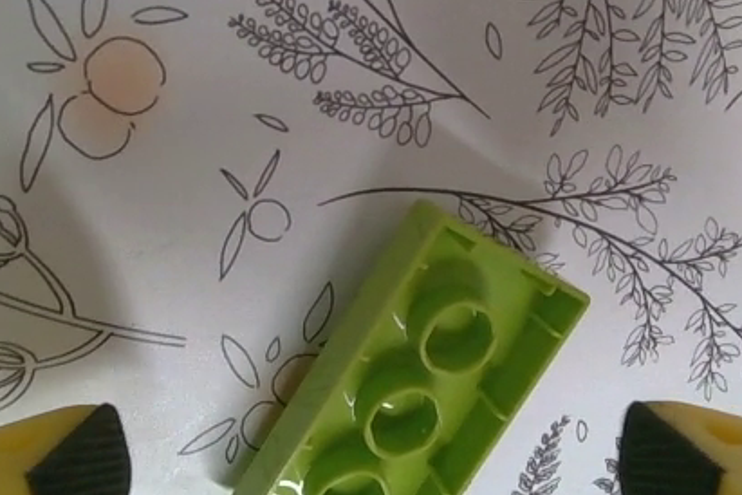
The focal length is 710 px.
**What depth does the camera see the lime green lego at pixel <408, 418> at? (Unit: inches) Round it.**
About 5 inches

